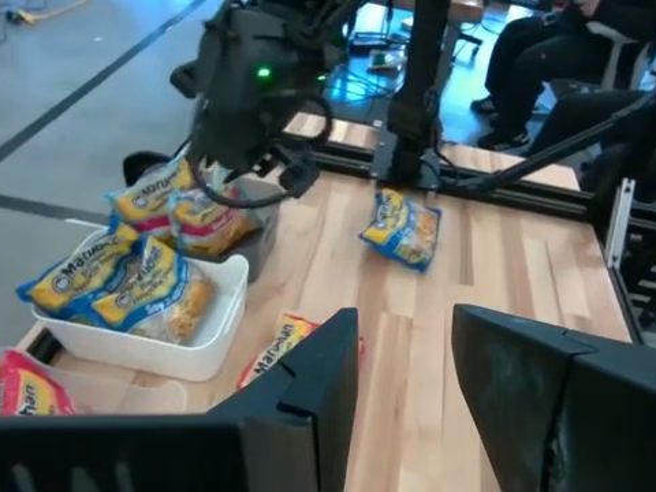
A string stretched from the spot at (119, 160) to the spot at (342, 160) would measure 64 inches.
A string stretched from the spot at (231, 33) to the spot at (484, 327) would measure 14 inches.
A string stretched from the spot at (474, 127) to the spot at (321, 167) would measure 83 inches.
